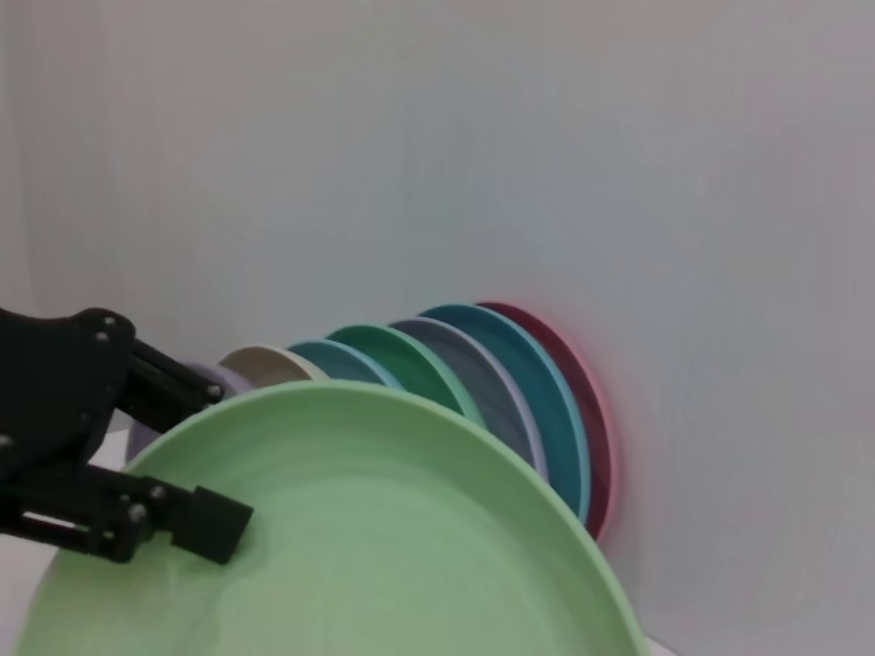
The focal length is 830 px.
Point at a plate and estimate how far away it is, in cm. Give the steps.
Pixel: (512, 345)
Edge pixels: (463, 305), (590, 473)
Size in the image = sqrt((590 - 463)**2 + (473 - 305)**2) = 211 px
Physical size ~ 12.0 cm
Distance = focal length * physical size / size in the image = 830 * 12.0 / 211 = 47.2 cm
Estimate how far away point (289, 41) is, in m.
0.566
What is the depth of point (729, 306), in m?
0.407
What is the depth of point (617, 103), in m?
0.415
